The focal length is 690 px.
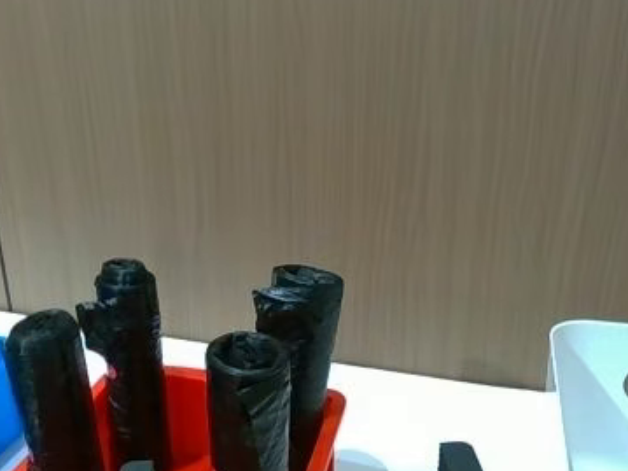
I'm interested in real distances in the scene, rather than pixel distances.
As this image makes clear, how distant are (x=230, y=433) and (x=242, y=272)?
32.3 cm

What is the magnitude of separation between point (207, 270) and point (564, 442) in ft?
1.28

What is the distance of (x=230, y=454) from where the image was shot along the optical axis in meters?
0.34

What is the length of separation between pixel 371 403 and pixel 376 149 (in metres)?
0.22

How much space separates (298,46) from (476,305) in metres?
0.27

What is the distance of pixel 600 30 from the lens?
506mm

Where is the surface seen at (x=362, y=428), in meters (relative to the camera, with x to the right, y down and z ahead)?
(0.040, 0.157, 0.560)

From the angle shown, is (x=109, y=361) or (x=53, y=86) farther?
(x=53, y=86)

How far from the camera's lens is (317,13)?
1.826 ft

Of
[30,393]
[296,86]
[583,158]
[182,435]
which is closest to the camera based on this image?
[30,393]

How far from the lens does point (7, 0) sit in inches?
24.57

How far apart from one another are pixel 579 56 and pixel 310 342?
29.3 cm

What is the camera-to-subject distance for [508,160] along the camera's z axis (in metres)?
0.55

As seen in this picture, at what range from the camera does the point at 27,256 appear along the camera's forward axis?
0.71 m

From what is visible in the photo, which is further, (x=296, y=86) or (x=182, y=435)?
(x=296, y=86)

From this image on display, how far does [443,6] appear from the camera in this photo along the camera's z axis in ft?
1.74

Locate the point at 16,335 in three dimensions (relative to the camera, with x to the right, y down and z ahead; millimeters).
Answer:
(-156, 52, 353)

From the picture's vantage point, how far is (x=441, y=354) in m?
0.62

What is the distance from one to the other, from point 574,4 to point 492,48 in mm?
63

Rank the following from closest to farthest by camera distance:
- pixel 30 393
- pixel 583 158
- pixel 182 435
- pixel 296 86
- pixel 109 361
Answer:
pixel 30 393 → pixel 109 361 → pixel 182 435 → pixel 583 158 → pixel 296 86

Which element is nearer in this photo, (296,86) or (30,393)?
(30,393)

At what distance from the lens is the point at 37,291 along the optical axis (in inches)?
28.30

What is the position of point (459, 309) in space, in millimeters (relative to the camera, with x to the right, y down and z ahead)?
(126, 64, 605)
